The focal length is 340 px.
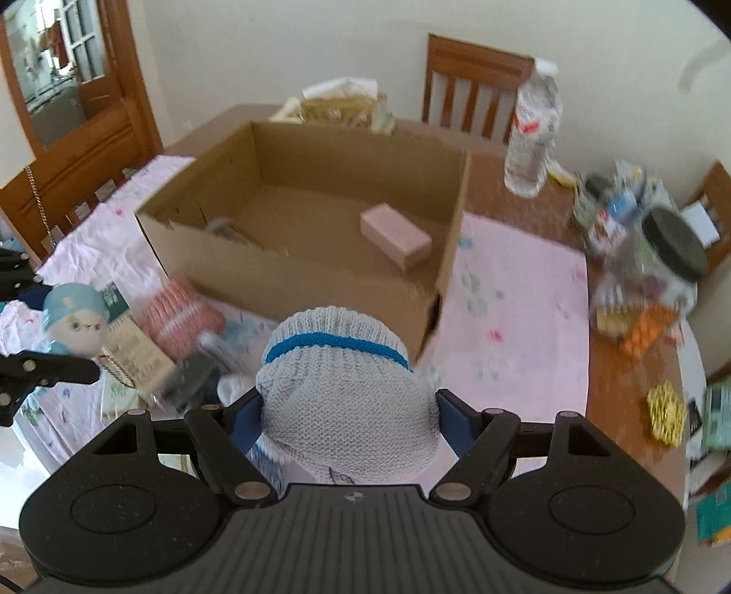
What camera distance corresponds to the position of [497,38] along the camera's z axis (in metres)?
0.809

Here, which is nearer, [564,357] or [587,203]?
[564,357]

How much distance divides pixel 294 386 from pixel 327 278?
125mm

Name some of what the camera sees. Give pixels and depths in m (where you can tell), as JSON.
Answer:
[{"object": "box", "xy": [320, 274], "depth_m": 0.228}, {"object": "blue band", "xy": [335, 340]}, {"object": "water bottle", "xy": [532, 132]}, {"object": "pink knit roll", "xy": [181, 315], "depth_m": 0.287}]

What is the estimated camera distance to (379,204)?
1.392ft

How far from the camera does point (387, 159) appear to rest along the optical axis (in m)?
0.369

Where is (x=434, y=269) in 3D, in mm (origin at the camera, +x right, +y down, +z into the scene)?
(88, -48, 362)

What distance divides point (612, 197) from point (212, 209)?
508 millimetres

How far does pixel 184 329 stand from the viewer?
280 mm

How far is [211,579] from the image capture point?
0.109 ft

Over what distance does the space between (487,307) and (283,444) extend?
28.1 cm

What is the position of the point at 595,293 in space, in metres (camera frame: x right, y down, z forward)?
(0.295, -0.025, 0.338)

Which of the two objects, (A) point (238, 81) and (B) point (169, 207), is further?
(A) point (238, 81)

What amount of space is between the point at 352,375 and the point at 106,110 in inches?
32.15

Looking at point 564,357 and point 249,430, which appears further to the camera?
point 564,357

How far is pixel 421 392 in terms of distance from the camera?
0.400ft

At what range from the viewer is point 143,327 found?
0.959ft

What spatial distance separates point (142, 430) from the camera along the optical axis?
0.237 feet
